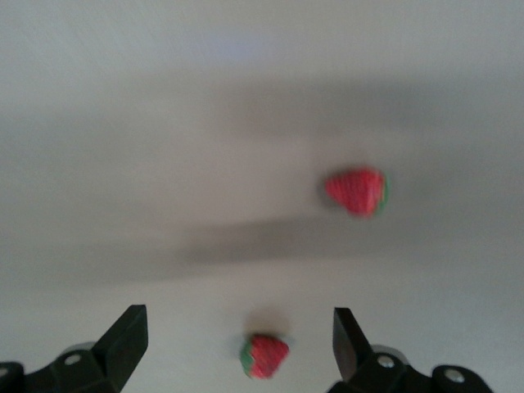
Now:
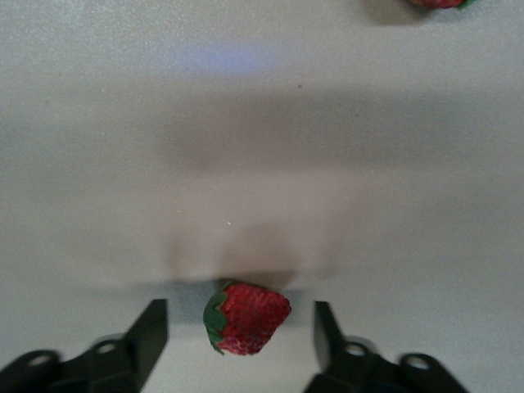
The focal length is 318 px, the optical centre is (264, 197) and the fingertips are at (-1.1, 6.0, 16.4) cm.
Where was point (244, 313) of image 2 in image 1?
[263, 355]
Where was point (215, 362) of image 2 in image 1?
[247, 384]
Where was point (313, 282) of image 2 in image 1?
[302, 335]
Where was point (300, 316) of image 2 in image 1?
[296, 355]
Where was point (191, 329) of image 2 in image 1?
[233, 365]
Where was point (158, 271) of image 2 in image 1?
[213, 331]
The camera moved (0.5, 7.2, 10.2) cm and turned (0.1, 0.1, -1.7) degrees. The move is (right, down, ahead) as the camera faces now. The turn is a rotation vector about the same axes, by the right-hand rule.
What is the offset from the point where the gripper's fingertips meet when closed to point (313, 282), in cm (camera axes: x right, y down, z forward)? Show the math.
Same point in image 1: (302, 335)
Lens distortion: small
Without the rotation = (302, 335) rotated by (-0.1, -0.1, 1.7) degrees = (297, 337)
Shift in y = 337 - 282 = 55 px
Pixels from centre = 337 - 197 = 140 px
Depth = (focal length * move down - pixels from centre * move ahead) / shift = (318 * 7.2 - 140 * 10.2) / 55 = (2289.6 - 1428) / 55 = 861.6 / 55 = 15.7 cm
Right of the camera = (x - centre x) * depth / focal length = (313 - 264) * 15.7 / 318 = 2.4 cm
Down from the camera = (y - centre y) * depth / focal length = (282 - 197) * 15.7 / 318 = 4.2 cm
Offset = (right, down, depth) - fingertips = (2.4, 4.2, 15.7) - (-1.1, 6.0, 16.4) = (3.5, -1.8, -0.7) cm
Would the fingertips close on that exact spot? no
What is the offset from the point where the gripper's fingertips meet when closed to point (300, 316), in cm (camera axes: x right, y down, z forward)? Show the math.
Same point in image 1: (296, 355)
Lens distortion: small
Without the rotation = (296, 355) rotated by (-0.1, -0.1, 1.7) degrees = (291, 357)
Shift in y = 357 - 316 = 41 px
Pixels from centre = 357 - 197 = 160 px
Depth = (focal length * move down - pixels from centre * move ahead) / shift = (318 * 7.2 - 160 * 10.2) / 41 = (2289.6 - 1632) / 41 = 657.6 / 41 = 16.0 cm
Right of the camera = (x - centre x) * depth / focal length = (300 - 264) * 16.0 / 318 = 1.8 cm
Down from the camera = (y - centre y) * depth / focal length = (316 - 197) * 16.0 / 318 = 6.0 cm
Offset = (right, down, depth) - fingertips = (1.8, 6.0, 16.0) - (-1.1, 6.0, 16.4) = (2.9, 0.0, -0.4) cm
Would the fingertips close on that exact spot? maybe
